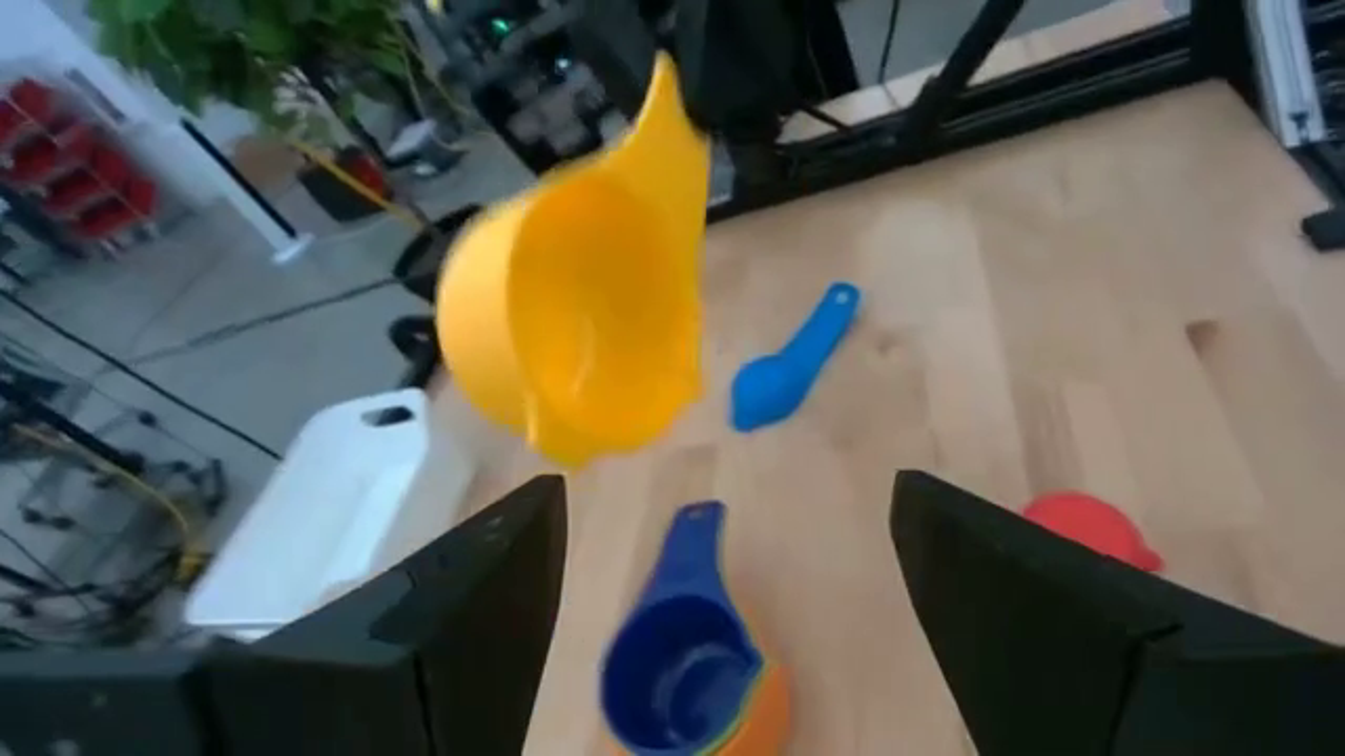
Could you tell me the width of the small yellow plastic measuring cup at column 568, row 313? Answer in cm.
6.8 cm
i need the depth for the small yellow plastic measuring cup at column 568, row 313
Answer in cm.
17.1 cm
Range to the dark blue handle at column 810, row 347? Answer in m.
0.483 m
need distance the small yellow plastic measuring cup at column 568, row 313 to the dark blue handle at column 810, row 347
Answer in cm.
33.5 cm
